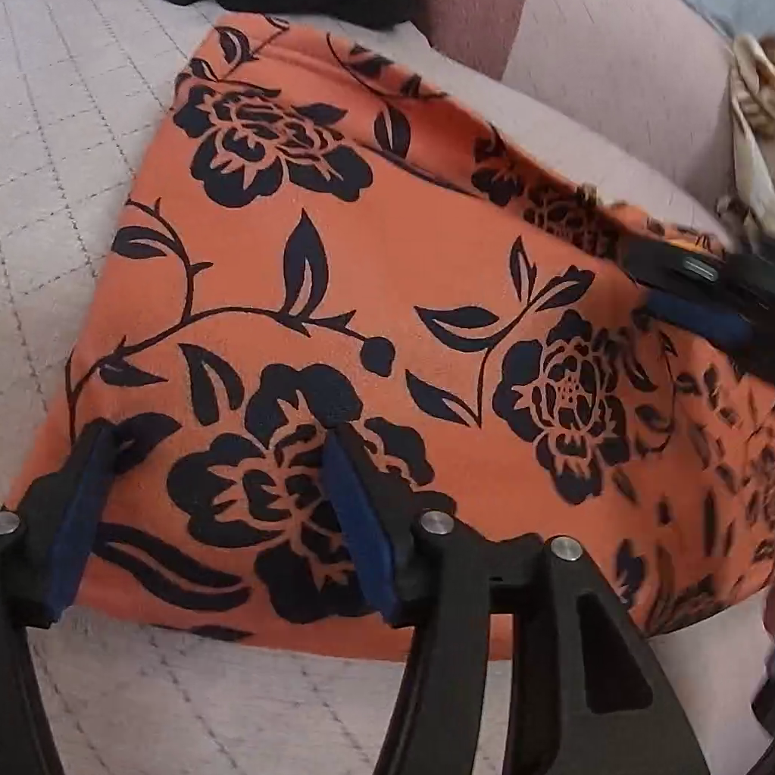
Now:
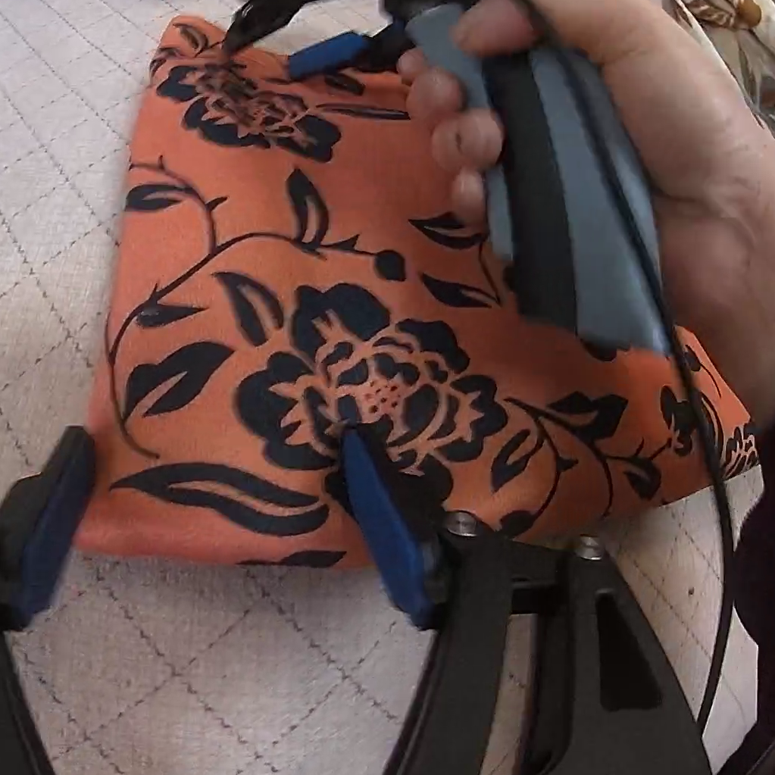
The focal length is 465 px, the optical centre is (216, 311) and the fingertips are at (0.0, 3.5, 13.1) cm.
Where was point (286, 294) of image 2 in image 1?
[250, 374]
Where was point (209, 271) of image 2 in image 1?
[176, 341]
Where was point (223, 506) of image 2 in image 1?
[140, 572]
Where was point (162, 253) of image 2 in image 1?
[136, 308]
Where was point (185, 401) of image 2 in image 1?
[128, 466]
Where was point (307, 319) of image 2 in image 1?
[271, 398]
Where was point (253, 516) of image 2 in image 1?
[165, 587]
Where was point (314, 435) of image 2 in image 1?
[249, 514]
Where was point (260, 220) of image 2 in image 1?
[241, 293]
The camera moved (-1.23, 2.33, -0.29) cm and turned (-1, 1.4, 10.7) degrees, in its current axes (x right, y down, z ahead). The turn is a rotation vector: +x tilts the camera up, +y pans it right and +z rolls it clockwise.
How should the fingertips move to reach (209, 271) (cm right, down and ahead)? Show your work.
Match in image 1: (176, 341)
Lens distortion: small
Without the rotation = (176, 341) rotated by (1, -1.4, -10.7) degrees = (170, 341)
Shift in y = 341 - 271 = 70 px
Pixels from centre = 341 - 311 = 30 px
Depth = (focal length · move down - pixels from centre · move ahead) / shift = (465 · 2.33 - 30 · (-0.29)) / 70 = (1083.45 - (-8.7)) / 70 = 1092.15 / 70 = 15.6 cm
Right of the camera = (x - centre x) · depth / focal length = (209 - 216) · 15.6 / 465 = -0.2 cm
Down from the camera = (y - centre y) · depth / focal length = (271 - 311) · 15.6 / 465 = -1.3 cm
From the fingertips = (right, down, depth) - fingertips = (-0.2, -1.3, 15.6) - (0.0, 3.5, 13.1) = (-0.2, -4.8, 2.5) cm
Between the fingers? no
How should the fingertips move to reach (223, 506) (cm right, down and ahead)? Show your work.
Match in image 1: (140, 572)
Lens distortion: too large to triangulate
Depth by eye ≈ 11.3 cm
Right of the camera ≈ 0.2 cm
Down from the camera ≈ 5.0 cm
From the fingertips = (right, down, depth) - fingertips = (0.2, 5.0, 11.3) - (0.0, 3.5, 13.1) = (0.2, 1.5, -1.8) cm
Between the fingers? maybe
